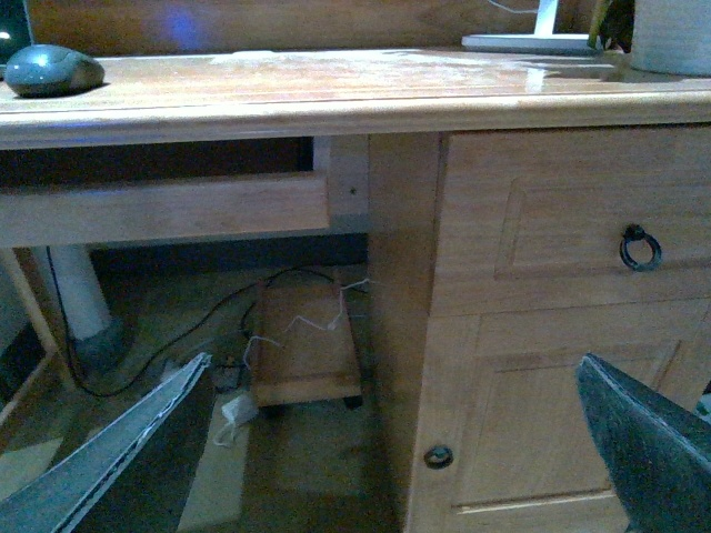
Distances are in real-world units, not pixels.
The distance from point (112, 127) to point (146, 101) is four centimetres.
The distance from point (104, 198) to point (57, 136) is six centimetres.
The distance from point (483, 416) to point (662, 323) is twenty-four centimetres.
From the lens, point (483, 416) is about fifty-seven centimetres away.
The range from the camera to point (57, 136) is thirty-three centimetres.
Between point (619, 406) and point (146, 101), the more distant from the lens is point (146, 101).
